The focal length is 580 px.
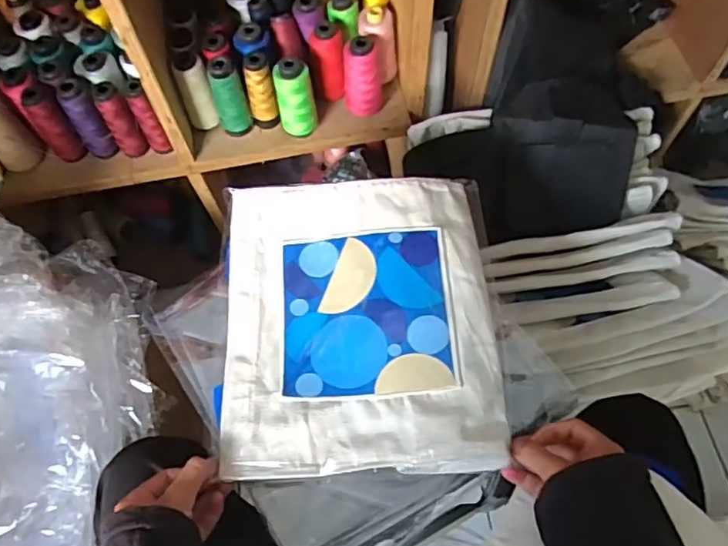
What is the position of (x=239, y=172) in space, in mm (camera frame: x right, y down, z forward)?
(-237, -190, 1096)

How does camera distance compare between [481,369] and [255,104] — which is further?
[255,104]

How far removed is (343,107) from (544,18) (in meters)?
0.293

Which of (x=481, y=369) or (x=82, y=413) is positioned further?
(x=82, y=413)

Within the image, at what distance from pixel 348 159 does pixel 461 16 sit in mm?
334

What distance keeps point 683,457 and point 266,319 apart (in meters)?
0.404

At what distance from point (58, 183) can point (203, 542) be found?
608 mm

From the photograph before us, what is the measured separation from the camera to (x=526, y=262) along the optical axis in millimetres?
738

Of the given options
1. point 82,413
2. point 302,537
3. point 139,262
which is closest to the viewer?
point 302,537

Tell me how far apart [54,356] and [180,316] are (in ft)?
0.674

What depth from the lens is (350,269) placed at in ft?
1.791

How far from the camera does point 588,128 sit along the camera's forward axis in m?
0.737

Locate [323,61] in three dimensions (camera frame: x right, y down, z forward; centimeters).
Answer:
(-5.5, -28.9, 79.9)

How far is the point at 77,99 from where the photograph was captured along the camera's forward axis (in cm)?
74.6

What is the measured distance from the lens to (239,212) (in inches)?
22.78

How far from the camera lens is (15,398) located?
2.127ft

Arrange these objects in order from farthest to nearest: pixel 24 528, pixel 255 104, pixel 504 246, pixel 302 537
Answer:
1. pixel 255 104
2. pixel 504 246
3. pixel 24 528
4. pixel 302 537

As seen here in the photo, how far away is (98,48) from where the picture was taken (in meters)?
0.787

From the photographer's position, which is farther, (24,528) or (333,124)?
(333,124)

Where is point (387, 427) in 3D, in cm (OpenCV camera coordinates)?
(2.0, 12.9, 47.5)

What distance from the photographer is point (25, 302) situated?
0.662m

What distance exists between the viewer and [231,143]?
2.744ft

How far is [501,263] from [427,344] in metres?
0.267
